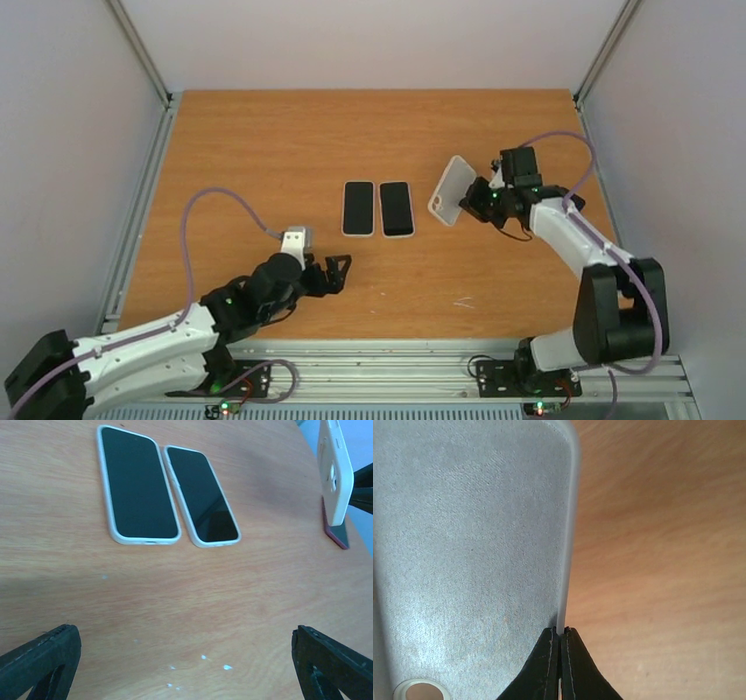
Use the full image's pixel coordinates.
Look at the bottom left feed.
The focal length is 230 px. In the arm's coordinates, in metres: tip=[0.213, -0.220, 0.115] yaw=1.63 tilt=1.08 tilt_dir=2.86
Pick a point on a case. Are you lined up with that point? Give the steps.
Case: at (335, 469)
Where the gripper would land, going straight down: (112, 661)
Offset right in the image ~ 0.156 m
Offset up in the image ~ 0.177 m
Image right, in the arm's axes = (cos(yaw), sin(yaw)) = (cos(1.63), sin(1.63)) = (-0.059, 0.998)
Image up, in the arm's axes = (-sin(yaw), cos(yaw)) = (-0.998, -0.059)
Move = offset right * image right + offset up * image up = 0.156 * (-0.059, 0.998) + 0.177 * (-0.998, -0.059) = (-0.186, 0.145) m
New position = tip + move = (0.213, -0.220) + (-0.186, 0.145) = (0.027, -0.075) m
Distance to move = sqrt((-0.186)**2 + 0.145**2) = 0.236 m
Lined up (within 0.02 m)? 0.236 >= 0.02, so no
